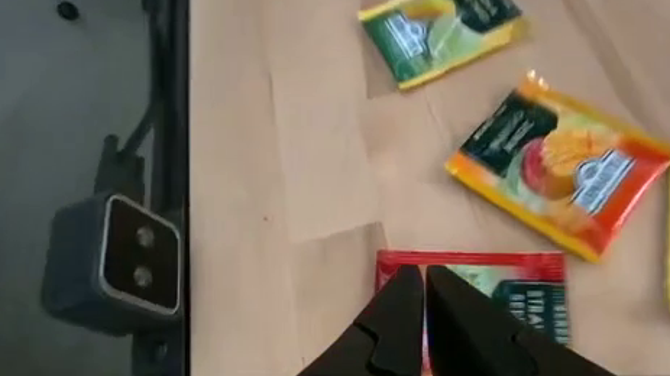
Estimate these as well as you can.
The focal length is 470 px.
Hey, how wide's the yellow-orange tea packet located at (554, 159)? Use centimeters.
7.3 centimeters
